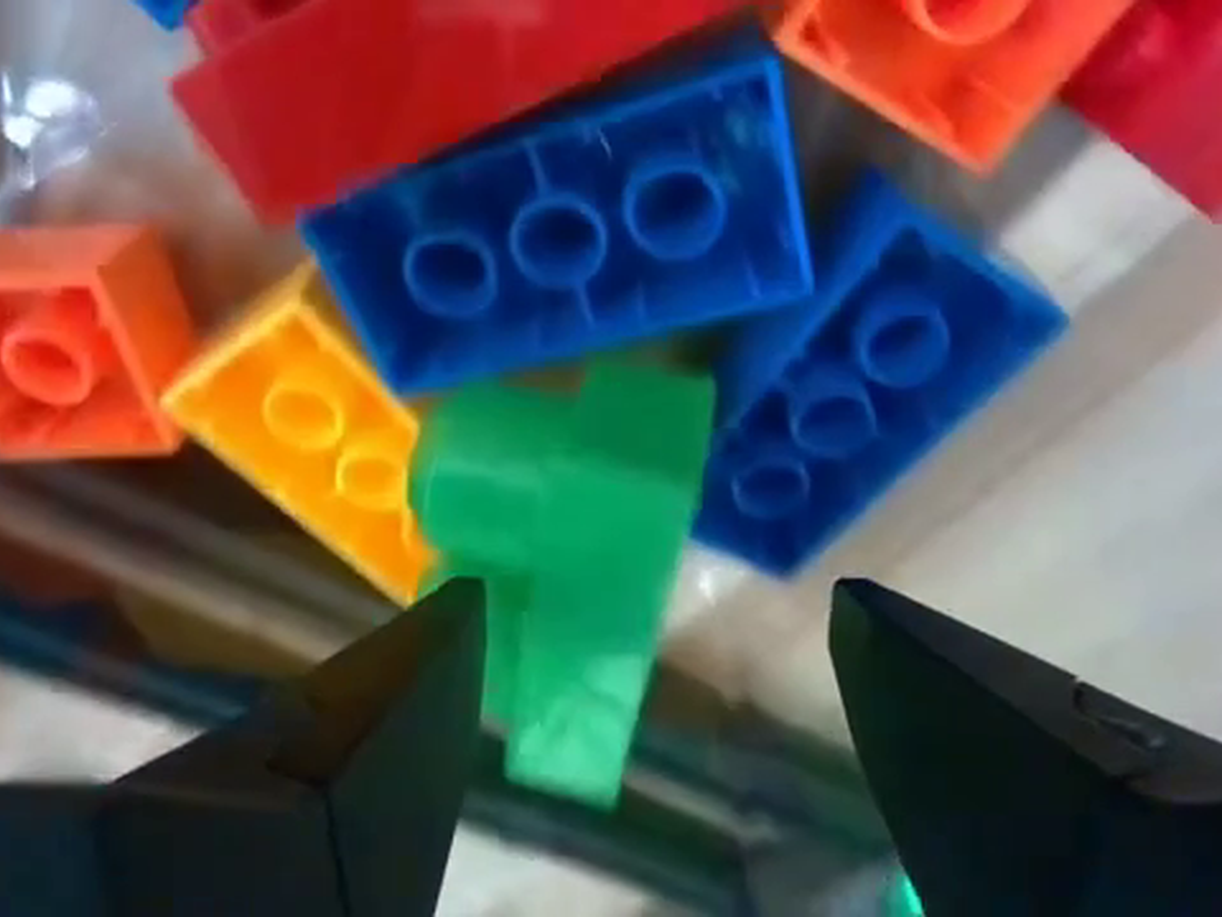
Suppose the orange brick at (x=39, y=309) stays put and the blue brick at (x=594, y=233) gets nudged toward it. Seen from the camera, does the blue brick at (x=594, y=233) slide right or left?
left

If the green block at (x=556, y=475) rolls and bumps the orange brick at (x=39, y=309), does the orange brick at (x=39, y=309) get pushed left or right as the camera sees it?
left

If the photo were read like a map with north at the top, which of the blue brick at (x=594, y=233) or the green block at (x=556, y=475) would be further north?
the blue brick

